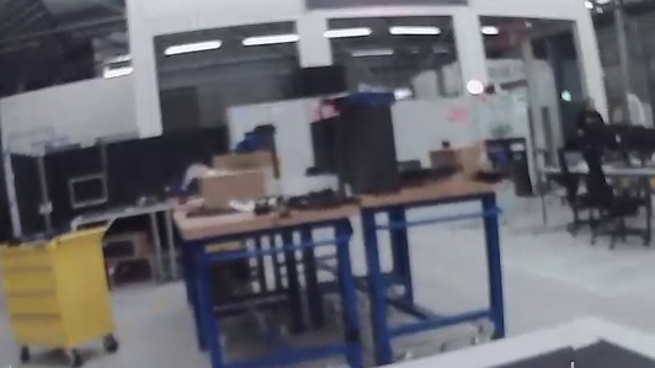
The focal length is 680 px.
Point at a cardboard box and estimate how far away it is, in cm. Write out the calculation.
Location: (221, 186)
Opposite edges: (202, 189), (266, 187)
Size in the image = √((266 - 202)² + (189 - 187)²) = 64 px
Physical size ≈ 36.2 cm
Depth = focal length × physical size / size in the image = 680 × 36.2 / 64 = 384.6 cm
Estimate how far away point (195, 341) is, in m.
4.88
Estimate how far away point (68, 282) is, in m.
4.52
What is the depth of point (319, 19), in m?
7.87
